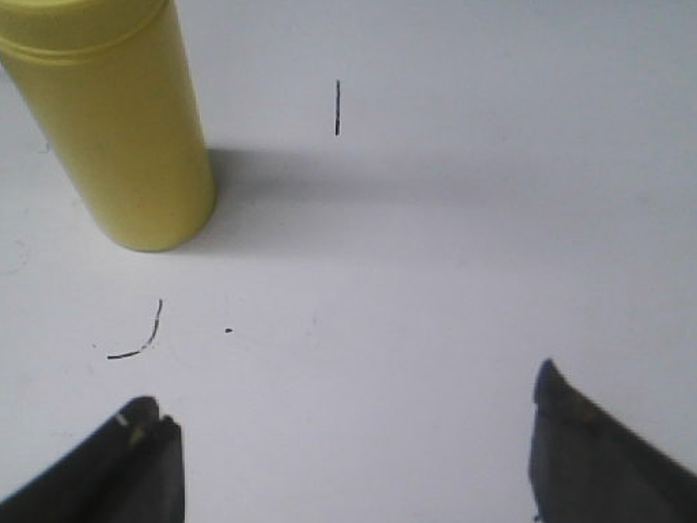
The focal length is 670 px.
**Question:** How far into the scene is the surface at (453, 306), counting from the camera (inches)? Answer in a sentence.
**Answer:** Seen from the camera, the surface at (453, 306) lies at a depth of 13.6 inches.

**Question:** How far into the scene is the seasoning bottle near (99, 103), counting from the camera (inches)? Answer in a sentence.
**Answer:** Seen from the camera, the seasoning bottle near (99, 103) lies at a depth of 9.1 inches.

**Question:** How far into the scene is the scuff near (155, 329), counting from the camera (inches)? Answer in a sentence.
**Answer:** Seen from the camera, the scuff near (155, 329) lies at a depth of 13.0 inches.

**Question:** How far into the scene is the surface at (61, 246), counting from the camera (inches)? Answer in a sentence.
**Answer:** Seen from the camera, the surface at (61, 246) lies at a depth of 13.5 inches.

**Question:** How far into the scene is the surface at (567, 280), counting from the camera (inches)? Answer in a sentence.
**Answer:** Seen from the camera, the surface at (567, 280) lies at a depth of 14.1 inches.

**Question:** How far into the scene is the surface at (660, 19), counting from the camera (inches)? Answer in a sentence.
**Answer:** Seen from the camera, the surface at (660, 19) lies at a depth of 17.4 inches.

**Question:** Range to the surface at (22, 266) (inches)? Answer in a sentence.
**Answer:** The depth of the surface at (22, 266) is 13.3 inches.

